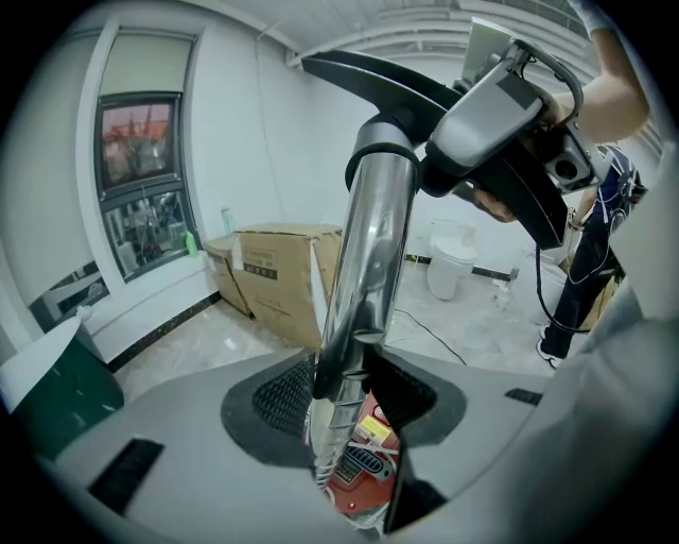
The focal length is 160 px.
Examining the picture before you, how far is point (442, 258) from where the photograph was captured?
3.546 ft

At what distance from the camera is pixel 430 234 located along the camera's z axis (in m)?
1.728

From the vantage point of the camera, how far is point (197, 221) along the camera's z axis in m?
1.025

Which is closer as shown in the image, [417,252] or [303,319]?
[303,319]

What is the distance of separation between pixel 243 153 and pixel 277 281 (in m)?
1.320

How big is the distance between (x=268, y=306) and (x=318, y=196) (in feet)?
5.854

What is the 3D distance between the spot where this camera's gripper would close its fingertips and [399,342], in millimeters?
935

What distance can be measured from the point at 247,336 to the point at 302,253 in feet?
2.589

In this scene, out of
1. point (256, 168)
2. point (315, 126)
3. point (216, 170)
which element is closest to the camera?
point (216, 170)

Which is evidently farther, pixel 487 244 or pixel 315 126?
pixel 315 126

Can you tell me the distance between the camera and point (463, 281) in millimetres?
1499

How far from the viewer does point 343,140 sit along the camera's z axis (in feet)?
5.315

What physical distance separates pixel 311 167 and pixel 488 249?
2.417 m

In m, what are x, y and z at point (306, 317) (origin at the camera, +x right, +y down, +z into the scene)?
(-0.152, 0.203, 0.652)

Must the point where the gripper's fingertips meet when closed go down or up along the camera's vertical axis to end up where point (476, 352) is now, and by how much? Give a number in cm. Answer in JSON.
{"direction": "down", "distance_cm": 46.6}

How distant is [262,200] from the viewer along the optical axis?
55.77 inches

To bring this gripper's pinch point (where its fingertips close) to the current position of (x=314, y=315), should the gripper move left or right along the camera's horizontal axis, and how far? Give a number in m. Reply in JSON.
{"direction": "left", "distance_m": 0.118}

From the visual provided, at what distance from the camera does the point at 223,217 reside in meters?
0.947

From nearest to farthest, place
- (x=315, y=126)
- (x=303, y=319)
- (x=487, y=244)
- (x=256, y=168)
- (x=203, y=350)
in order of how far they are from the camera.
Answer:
(x=303, y=319) < (x=203, y=350) < (x=256, y=168) < (x=487, y=244) < (x=315, y=126)

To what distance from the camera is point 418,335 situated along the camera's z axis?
93.2 cm

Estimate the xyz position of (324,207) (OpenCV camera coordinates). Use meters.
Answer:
(-0.246, -0.848, 2.116)

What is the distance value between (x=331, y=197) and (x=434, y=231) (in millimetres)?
1328

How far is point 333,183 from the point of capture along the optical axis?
75.32 inches

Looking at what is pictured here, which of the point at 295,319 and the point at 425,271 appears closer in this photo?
the point at 295,319

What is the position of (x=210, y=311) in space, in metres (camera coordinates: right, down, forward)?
(-1.085, 0.352, 1.083)

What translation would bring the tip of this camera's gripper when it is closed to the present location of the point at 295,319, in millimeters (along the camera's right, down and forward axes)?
(-221, 177, 592)

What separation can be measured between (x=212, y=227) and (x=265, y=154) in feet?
2.901
